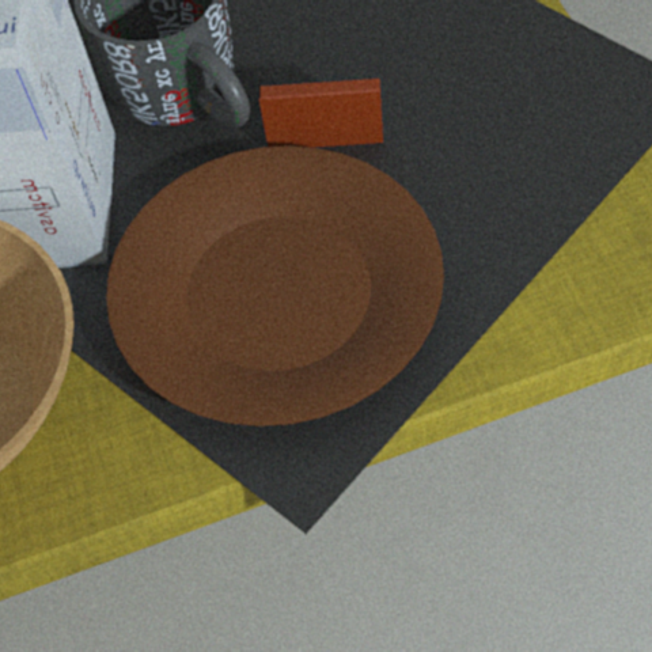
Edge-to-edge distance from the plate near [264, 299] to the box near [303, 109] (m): 0.01
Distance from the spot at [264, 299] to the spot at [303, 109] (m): 0.10
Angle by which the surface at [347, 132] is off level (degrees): 90
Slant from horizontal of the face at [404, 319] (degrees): 19
